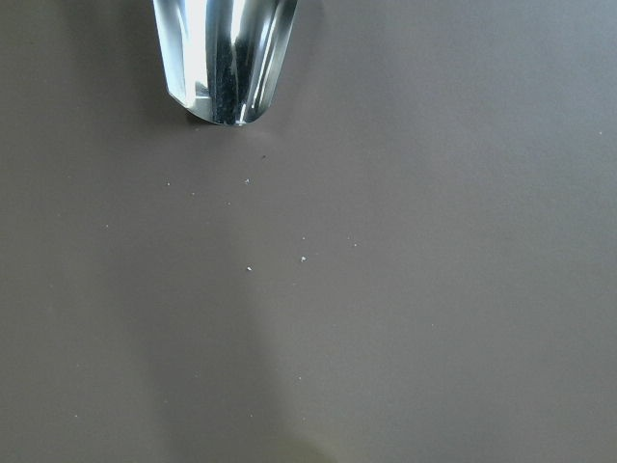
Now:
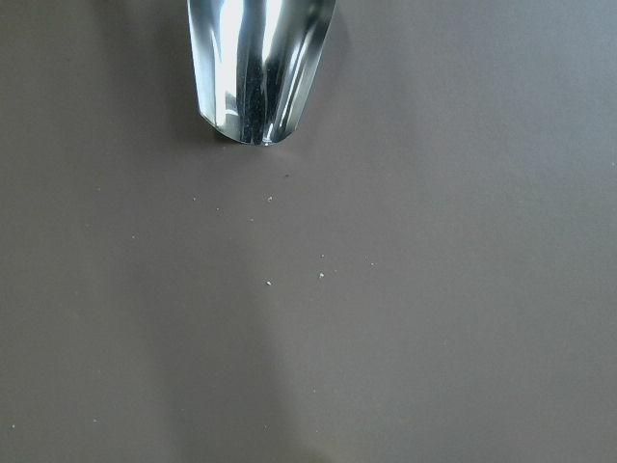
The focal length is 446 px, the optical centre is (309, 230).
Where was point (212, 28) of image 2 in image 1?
[178, 5]
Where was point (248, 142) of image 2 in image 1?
[221, 122]
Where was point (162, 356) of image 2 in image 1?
[142, 348]
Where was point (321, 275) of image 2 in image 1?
[303, 258]
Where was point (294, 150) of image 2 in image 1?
[270, 130]
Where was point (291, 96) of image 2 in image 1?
[263, 75]
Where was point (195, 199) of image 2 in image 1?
[169, 184]
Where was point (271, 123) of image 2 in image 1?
[243, 104]
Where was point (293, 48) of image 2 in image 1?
[264, 22]
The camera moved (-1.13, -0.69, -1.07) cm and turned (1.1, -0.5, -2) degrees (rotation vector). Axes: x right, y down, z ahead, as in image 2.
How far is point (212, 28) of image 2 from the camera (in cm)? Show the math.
Match in image 1: (178, 5)
Lens distortion: small
With the camera's turn undone = (178, 5) rotated by (-1.1, 0.5, 2) degrees = (191, 12)
Shift in x = 191 − 212 = -21 px
Pixels from centre = 191 − 309 = -118 px
Depth = (focal length × move right − pixels from centre × move ahead) / shift = (446 × (-1.13) − (-118) × (-1.07)) / (-21) = (-503.98 − 126.26) / (-21) = -630.24 / (-21) = 30.0 cm
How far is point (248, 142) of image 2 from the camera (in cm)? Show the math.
Match in image 1: (221, 122)
Lens distortion: small
With the camera's turn undone = (221, 122) rotated by (-1.1, 0.5, 2) degrees = (229, 128)
Shift in x = 229 − 248 = -19 px
Pixels from centre = 229 − 309 = -80 px
Depth = (focal length × move right − pixels from centre × move ahead) / shift = (446 × (-1.13) − (-80) × (-1.07)) / (-19) = (-503.98 − 85.6) / (-19) = -589.58 / (-19) = 31.0 cm
